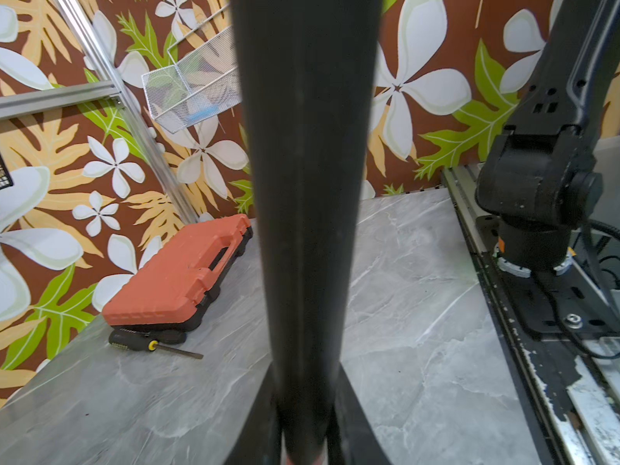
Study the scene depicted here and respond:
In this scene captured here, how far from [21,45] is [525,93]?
2.792 ft

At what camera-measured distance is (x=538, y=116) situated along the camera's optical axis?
24.9 cm

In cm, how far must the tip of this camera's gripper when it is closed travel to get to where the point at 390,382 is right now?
21.6

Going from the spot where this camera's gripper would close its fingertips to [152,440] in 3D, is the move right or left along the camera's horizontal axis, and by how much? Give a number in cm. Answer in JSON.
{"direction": "left", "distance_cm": 17.8}

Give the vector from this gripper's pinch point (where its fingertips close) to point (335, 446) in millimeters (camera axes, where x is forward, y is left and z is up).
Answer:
(-38, -8, 5)

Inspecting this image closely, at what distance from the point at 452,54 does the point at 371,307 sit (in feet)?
1.47

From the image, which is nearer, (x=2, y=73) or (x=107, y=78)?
(x=2, y=73)

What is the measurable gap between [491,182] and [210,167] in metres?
0.67

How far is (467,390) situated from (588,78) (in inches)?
10.98

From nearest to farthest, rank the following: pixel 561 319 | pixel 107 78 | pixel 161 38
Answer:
pixel 561 319
pixel 161 38
pixel 107 78

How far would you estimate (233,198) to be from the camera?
77.8 cm

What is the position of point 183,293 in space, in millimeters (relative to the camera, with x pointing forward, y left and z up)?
(409, 201, -90)

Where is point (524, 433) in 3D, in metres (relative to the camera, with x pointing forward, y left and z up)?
(0.212, -0.170, -0.149)

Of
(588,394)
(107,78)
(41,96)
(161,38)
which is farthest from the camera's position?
(107,78)

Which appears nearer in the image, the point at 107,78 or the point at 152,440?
the point at 152,440

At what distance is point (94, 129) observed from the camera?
2.002 feet

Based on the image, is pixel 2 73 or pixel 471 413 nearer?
pixel 471 413

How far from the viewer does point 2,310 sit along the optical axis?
1.438 feet

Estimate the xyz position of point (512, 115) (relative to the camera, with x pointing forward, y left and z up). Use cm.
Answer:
(26.8, -20.4, 11.1)

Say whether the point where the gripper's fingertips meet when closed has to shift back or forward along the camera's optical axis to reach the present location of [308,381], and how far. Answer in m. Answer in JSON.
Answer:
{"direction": "back", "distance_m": 0.039}

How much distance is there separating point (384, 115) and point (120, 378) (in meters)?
0.65

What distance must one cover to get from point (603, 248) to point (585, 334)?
0.486 feet

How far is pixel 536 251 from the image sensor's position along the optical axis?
0.955 feet

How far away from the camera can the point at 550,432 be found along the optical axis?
20.9cm

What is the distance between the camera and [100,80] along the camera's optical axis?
2.082ft

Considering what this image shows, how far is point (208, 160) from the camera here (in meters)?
0.72

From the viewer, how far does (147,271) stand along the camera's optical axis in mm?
504
